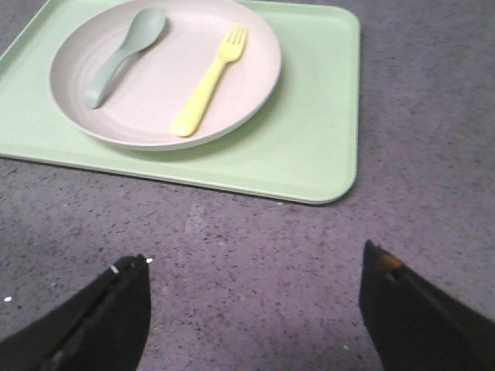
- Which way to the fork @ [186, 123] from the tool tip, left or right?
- Left
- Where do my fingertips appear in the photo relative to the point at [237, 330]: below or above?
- Above
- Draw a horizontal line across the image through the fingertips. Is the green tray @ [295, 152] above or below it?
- Above
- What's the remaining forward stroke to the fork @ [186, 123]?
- 25.3 cm
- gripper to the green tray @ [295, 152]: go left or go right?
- Right
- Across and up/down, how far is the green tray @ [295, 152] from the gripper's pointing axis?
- Right 4.0 cm, down 2.8 cm
